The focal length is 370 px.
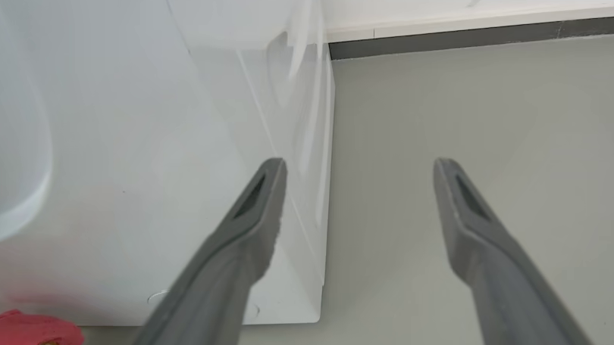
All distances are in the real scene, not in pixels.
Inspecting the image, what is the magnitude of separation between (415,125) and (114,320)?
53.2 centimetres

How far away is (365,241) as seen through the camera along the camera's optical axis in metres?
0.534

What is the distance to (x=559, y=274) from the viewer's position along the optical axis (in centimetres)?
44.1

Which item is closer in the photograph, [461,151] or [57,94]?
[57,94]

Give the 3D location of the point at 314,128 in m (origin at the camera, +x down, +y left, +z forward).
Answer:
(-0.058, -0.009, 0.486)

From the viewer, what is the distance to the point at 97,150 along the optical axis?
0.229 metres

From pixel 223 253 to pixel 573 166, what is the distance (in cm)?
62.5

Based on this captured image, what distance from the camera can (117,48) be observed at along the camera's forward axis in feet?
0.568

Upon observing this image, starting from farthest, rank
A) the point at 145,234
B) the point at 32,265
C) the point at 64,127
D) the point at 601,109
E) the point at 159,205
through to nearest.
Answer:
the point at 601,109, the point at 32,265, the point at 145,234, the point at 159,205, the point at 64,127

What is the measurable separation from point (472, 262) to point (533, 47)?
0.848 m

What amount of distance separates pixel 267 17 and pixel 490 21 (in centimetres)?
60.4

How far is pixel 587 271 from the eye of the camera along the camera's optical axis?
1.422 feet

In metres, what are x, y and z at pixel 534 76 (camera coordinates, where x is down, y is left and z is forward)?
(-0.190, -0.449, 0.679)

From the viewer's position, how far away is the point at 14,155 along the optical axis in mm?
272

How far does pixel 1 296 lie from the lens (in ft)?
1.431

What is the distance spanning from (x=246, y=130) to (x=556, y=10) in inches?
29.95

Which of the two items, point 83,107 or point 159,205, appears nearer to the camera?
point 83,107

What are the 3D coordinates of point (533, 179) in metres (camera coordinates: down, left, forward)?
(0.012, -0.345, 0.534)

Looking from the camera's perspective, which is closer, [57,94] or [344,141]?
[57,94]

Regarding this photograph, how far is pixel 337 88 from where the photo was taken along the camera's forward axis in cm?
78.4

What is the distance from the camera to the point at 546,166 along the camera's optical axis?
21.43 inches

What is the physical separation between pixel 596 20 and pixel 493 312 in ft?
2.971

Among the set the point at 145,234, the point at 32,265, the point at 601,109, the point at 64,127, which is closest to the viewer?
the point at 64,127
